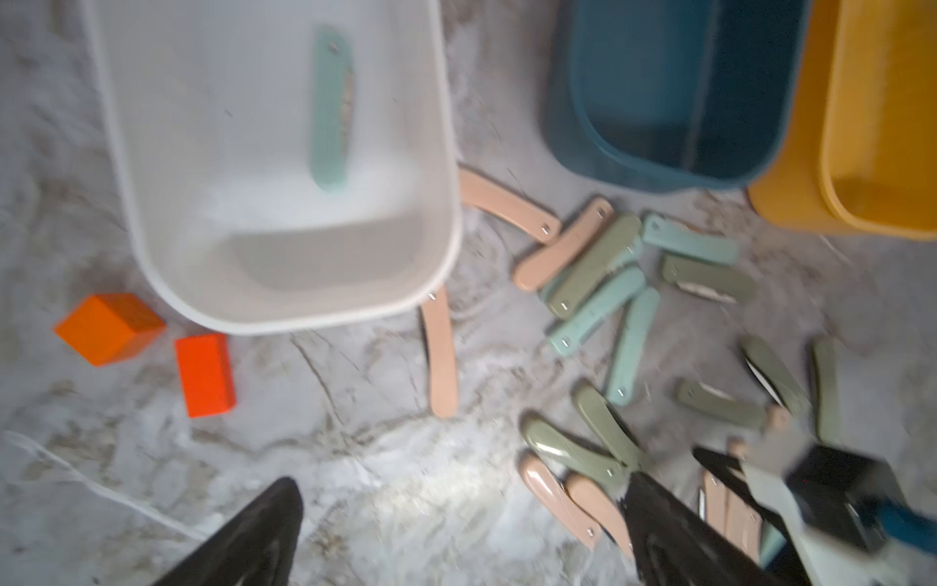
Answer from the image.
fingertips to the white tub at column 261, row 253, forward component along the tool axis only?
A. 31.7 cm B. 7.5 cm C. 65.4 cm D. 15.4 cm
D
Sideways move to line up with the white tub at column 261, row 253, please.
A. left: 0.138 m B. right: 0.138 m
A
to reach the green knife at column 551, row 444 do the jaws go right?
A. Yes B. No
A
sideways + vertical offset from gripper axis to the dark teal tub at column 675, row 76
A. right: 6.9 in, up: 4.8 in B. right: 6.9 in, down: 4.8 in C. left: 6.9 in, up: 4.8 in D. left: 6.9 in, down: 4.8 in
A
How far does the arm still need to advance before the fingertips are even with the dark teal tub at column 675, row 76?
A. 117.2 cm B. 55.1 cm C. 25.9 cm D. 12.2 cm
C
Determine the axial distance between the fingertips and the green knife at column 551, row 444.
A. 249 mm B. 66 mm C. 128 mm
C
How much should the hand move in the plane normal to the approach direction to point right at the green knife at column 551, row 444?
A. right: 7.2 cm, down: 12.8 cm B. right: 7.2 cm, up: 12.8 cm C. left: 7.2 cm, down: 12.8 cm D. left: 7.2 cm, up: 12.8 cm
A
